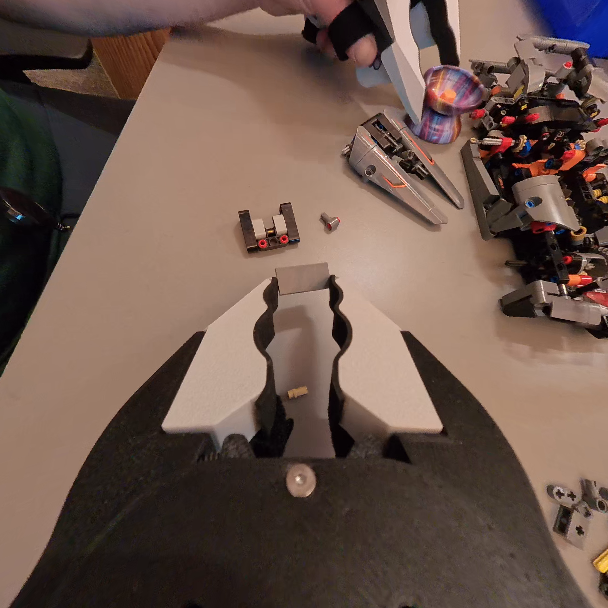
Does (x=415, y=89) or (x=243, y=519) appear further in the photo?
(x=415, y=89)

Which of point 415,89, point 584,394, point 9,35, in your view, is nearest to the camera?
point 584,394

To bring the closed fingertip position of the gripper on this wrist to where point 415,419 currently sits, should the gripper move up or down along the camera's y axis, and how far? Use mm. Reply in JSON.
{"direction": "down", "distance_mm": 44}

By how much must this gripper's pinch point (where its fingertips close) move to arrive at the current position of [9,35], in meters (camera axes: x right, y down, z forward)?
(-0.380, -0.331, 0.176)

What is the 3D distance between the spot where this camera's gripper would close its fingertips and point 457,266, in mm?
132

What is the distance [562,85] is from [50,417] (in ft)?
1.600

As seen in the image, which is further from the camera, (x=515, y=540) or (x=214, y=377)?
(x=214, y=377)

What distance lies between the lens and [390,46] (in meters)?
0.196

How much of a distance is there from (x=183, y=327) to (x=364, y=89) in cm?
29.1

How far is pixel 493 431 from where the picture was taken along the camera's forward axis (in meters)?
0.062

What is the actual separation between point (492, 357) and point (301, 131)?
0.808ft

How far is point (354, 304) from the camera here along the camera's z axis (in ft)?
0.355

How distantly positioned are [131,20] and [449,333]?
0.404m

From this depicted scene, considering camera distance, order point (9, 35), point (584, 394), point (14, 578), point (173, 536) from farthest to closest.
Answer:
point (9, 35) → point (584, 394) → point (14, 578) → point (173, 536)

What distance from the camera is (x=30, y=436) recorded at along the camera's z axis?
0.466 feet

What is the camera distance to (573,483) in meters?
0.157

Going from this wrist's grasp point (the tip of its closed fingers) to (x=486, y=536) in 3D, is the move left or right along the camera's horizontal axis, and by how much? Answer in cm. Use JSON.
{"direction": "right", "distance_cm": 3.0}

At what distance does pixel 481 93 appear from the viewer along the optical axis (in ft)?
0.732

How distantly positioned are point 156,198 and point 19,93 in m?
0.268

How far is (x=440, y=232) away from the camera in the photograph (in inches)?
8.34

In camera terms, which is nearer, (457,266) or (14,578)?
(14,578)

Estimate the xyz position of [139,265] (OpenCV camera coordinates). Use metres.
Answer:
(-0.117, -0.027, 0.181)

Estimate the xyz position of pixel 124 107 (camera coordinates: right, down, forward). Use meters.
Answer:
(-0.219, -0.240, 0.311)

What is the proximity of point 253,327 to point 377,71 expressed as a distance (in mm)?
267

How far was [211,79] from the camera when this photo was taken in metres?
0.248

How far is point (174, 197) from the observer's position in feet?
0.661

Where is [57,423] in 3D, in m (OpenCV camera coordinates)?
(-0.140, 0.068, 0.145)
